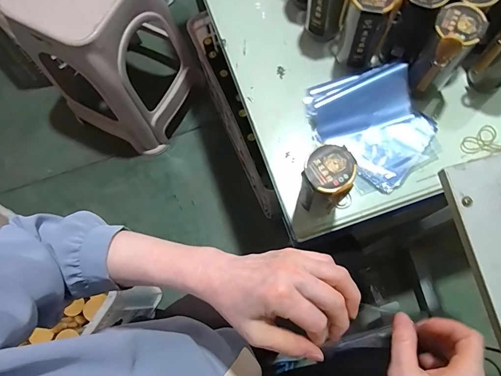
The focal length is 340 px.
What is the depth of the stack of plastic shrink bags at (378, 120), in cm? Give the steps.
Opposite edges: (333, 80), (388, 194)
Real size: about 20.9 cm
Size in pixels = sqrt((388 - 333)^2 + (194 - 80)^2) = 127 px
Depth = focal length * real size / size in pixels = 340 * 20.9 / 127 = 56.0 cm
